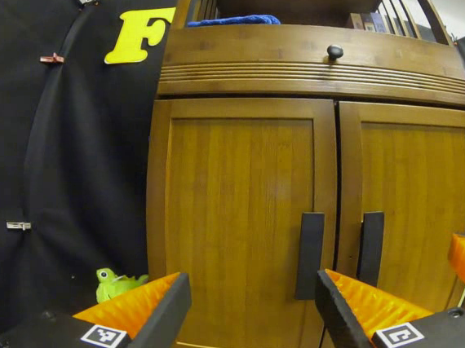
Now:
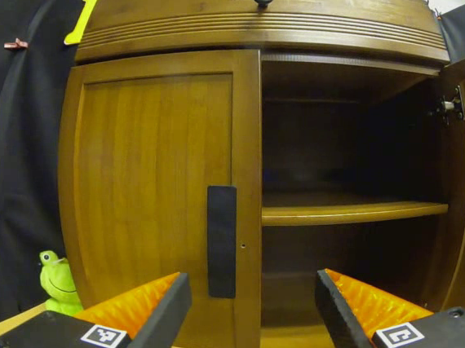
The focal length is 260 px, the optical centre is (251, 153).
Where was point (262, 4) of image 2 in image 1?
[332, 56]
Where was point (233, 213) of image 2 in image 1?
[321, 236]
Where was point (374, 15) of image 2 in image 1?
[419, 67]
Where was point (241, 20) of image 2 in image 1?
[316, 71]
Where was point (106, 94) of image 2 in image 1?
[196, 129]
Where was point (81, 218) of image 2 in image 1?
[170, 242]
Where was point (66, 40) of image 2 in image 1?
[106, 59]
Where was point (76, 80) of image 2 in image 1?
[162, 113]
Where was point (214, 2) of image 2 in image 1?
[289, 49]
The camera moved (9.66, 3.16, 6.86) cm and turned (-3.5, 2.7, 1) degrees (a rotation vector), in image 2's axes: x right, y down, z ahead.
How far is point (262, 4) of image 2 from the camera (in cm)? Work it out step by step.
In image 1: (332, 56)
Lens distortion: too large to triangulate
Estimated depth ≈ 30.7 cm
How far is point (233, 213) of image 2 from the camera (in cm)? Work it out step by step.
In image 1: (321, 236)
Lens distortion: too large to triangulate
Estimated depth ≈ 26.6 cm
